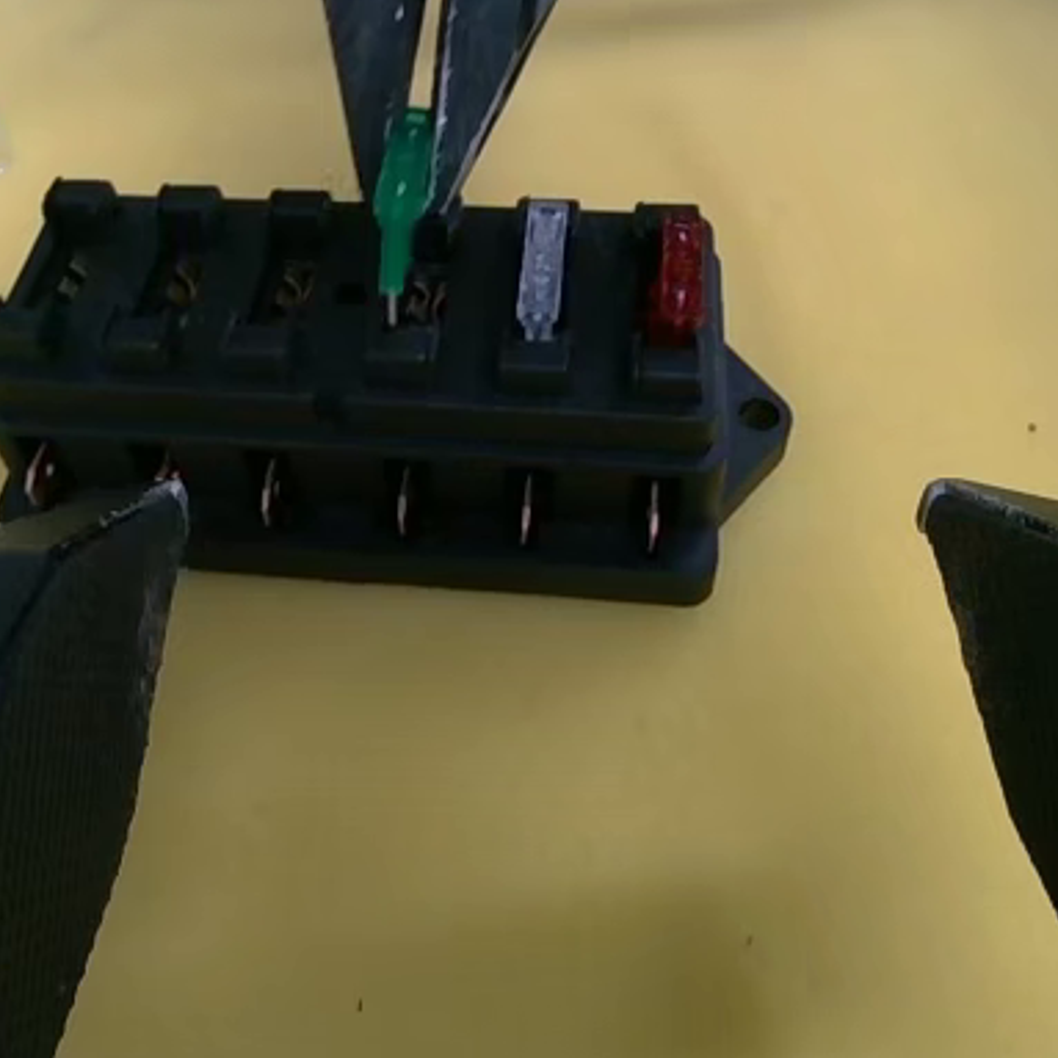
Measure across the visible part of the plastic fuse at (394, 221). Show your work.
Real span: about 2.2 cm
Edge pixels: (378, 293), (422, 107)
Span in pixels = sqrt((422 - 378)^2 + (293 - 107)^2) = 191 px
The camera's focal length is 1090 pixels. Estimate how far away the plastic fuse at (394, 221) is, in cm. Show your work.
Distance from the camera = focal length * real span / span in pixels = 1090 * 2.2 / 191 = 12.6 cm
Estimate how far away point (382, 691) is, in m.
0.128
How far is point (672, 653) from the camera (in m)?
0.129
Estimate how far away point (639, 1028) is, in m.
0.103
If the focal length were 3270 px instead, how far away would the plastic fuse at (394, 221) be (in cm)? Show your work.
Distance from the camera = focal length * real span / span in pixels = 3270 * 2.2 / 191 = 37.7 cm
